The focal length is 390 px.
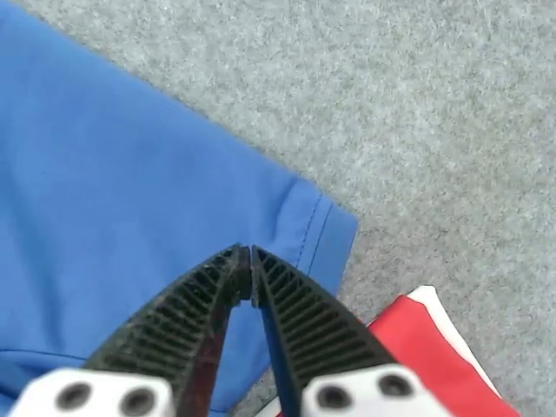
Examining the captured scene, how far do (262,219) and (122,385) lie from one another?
13.9cm

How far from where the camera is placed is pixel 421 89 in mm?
221

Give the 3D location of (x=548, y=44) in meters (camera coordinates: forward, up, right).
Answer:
(0.234, 0.094, 0.163)

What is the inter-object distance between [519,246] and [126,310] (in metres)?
0.23

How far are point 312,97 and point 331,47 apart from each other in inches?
1.09

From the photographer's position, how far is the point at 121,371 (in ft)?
0.26

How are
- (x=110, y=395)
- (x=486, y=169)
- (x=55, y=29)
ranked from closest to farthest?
(x=110, y=395) → (x=55, y=29) → (x=486, y=169)

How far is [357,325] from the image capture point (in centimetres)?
9.4

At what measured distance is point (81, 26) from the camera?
18.1 centimetres

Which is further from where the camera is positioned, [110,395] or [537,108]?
[537,108]

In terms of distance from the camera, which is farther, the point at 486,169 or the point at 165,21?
the point at 486,169

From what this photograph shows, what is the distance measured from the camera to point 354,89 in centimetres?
21.3

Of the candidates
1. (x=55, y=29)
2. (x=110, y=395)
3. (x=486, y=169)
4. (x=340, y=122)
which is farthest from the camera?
(x=486, y=169)

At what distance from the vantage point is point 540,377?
263 millimetres

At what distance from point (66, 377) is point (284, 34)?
17.9 centimetres

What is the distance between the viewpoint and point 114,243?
195mm

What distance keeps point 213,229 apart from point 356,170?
0.09 metres

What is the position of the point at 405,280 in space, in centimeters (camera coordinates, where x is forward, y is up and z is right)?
(23.3, -4.5, 7.7)

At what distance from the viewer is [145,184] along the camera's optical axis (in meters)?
0.20

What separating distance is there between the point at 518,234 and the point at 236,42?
20.4 cm

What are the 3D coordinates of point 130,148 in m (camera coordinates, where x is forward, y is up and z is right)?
(0.192, 0.026, -0.069)

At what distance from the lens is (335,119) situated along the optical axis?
21.3 cm
